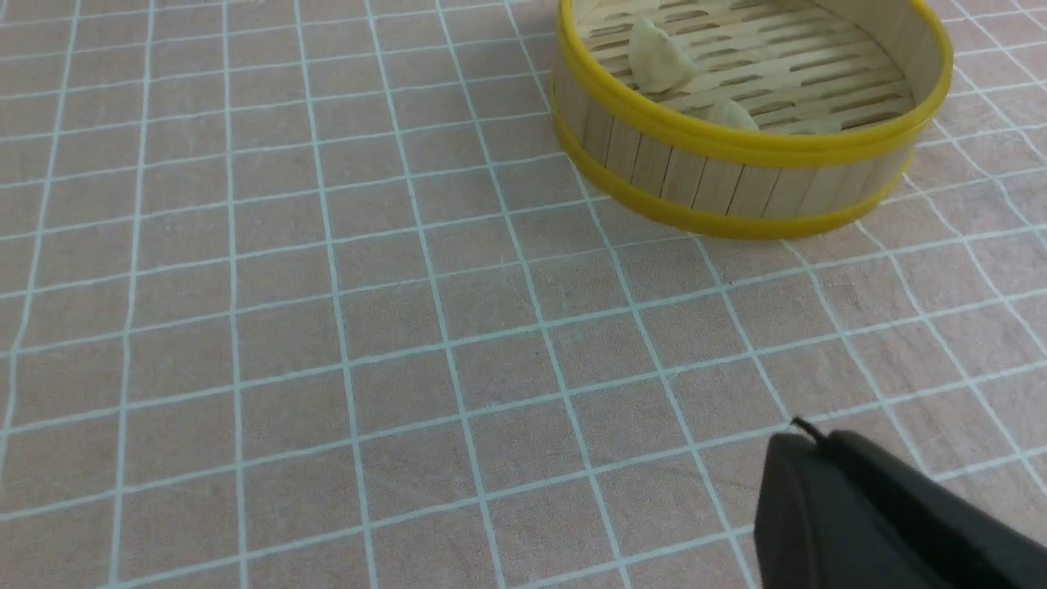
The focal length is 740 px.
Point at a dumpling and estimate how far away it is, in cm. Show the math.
Position in the image: (663, 66)
Endpoints: (633, 77), (672, 40)
Apparent size = √((672 - 633)² + (77 - 40)²) = 54 px
True size ≈ 2.9 cm
Distance = focal length × true size / apparent size = 740 × 2.9 / 54 = 39.7 cm
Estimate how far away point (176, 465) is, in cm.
31.2
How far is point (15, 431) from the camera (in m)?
0.318
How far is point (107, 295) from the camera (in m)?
0.363
